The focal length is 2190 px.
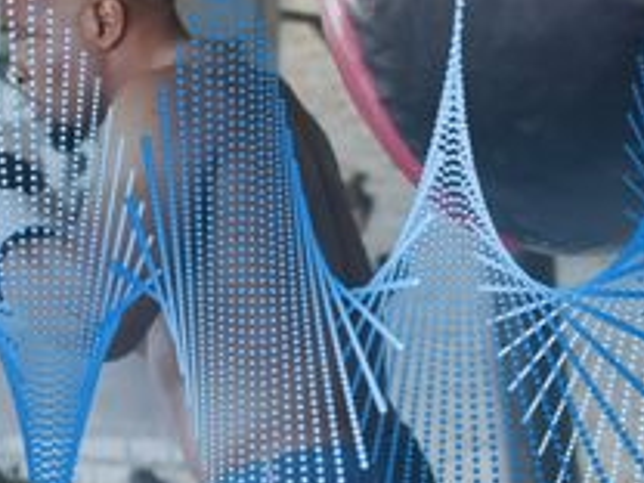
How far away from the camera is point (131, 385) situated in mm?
9819

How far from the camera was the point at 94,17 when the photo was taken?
6.57ft

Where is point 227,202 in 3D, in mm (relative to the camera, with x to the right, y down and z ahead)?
(-83, -34, 1915)

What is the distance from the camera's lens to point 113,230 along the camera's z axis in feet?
6.01

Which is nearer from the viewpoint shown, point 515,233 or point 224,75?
point 515,233

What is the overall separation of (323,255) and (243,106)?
175 mm

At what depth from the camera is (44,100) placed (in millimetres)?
1940

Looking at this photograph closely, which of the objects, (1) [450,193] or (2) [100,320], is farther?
(2) [100,320]

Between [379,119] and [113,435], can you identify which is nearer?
[379,119]

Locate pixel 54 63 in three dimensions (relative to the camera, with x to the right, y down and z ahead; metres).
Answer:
(-0.25, -0.16, 2.00)

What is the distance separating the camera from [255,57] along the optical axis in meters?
1.93

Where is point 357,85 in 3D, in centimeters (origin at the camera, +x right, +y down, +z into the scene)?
(2, -10, 146)

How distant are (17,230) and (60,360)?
116 millimetres

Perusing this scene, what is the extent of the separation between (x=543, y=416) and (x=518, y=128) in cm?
350

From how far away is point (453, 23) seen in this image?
1316mm

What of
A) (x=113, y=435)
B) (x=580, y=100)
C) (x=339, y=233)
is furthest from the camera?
(x=113, y=435)

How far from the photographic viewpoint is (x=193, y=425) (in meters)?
2.05

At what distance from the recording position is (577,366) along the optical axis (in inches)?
52.6

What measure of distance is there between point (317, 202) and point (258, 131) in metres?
0.15

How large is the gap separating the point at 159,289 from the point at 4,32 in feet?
0.98

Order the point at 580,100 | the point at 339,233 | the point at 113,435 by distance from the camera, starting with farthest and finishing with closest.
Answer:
1. the point at 113,435
2. the point at 339,233
3. the point at 580,100

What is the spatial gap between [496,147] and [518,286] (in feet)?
1.12

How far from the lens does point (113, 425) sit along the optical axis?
9897mm
